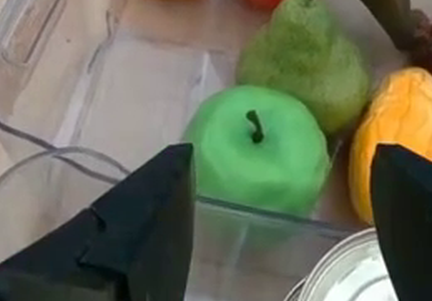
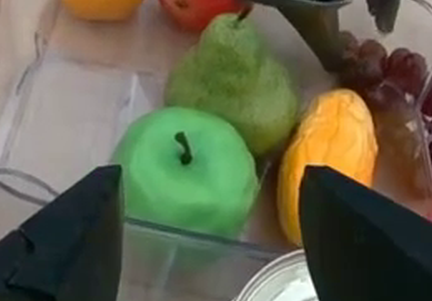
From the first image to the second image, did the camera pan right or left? Right.
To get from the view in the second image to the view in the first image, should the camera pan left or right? Left.
